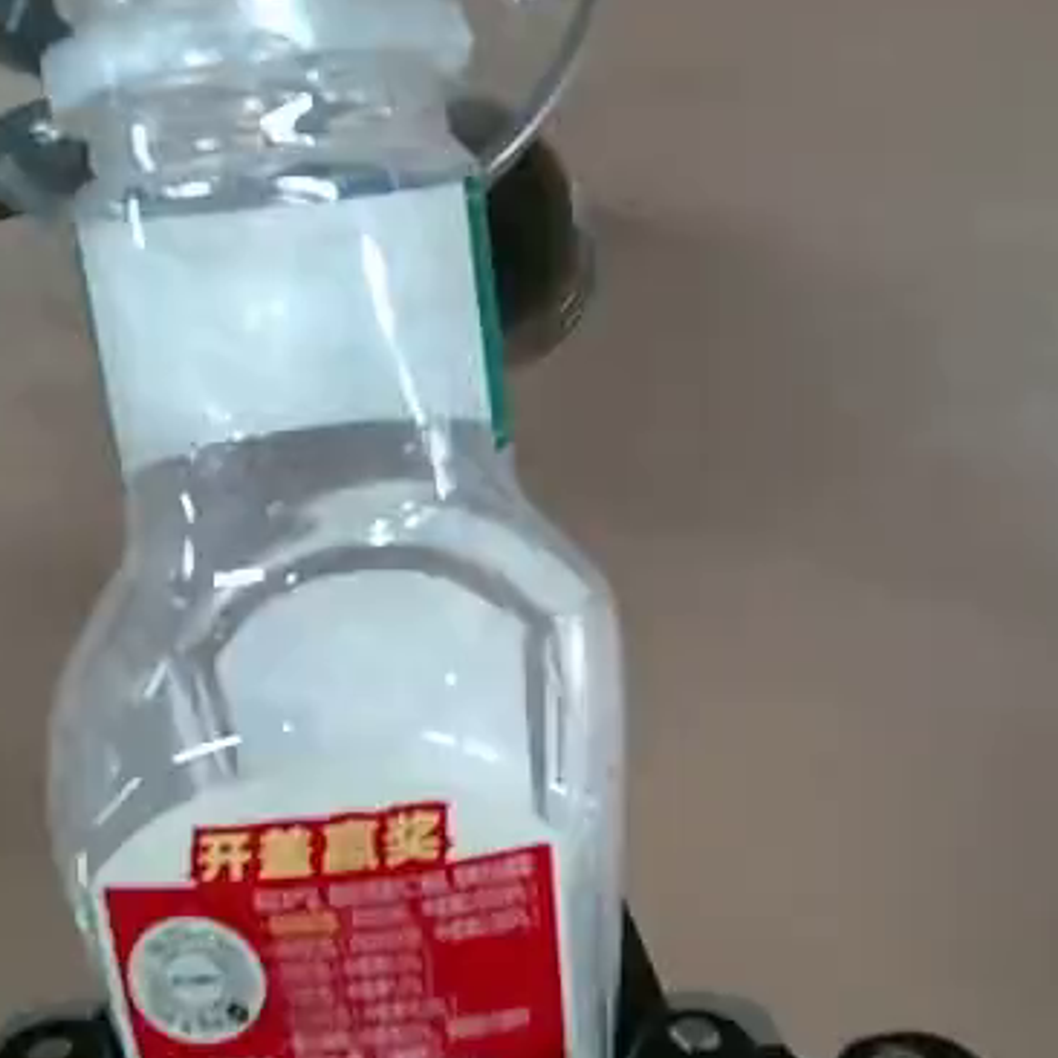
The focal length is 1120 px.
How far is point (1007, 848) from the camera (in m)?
0.507
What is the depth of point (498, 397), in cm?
11.2
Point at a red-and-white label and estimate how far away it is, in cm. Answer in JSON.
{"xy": [342, 984], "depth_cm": 10.0}
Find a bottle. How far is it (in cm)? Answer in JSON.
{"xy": [336, 727], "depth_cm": 9.8}
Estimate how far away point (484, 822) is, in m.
0.099
